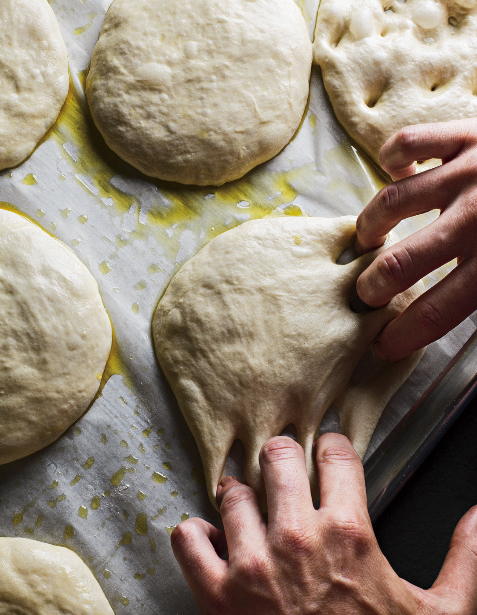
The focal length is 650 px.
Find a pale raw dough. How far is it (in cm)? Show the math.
Position in the image: (275, 339)
Opposite edges: (209, 494), (327, 219)
Span in the image = sqrt((327 - 209)**2 + (494 - 219)**2) = 299 px
Actual span ~ 12.3 cm
Distance = focal length * actual span / span in the image = 650 * 12.3 / 299 = 26.7 cm
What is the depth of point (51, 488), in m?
0.27
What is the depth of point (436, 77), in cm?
29.8
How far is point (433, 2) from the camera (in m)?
0.30
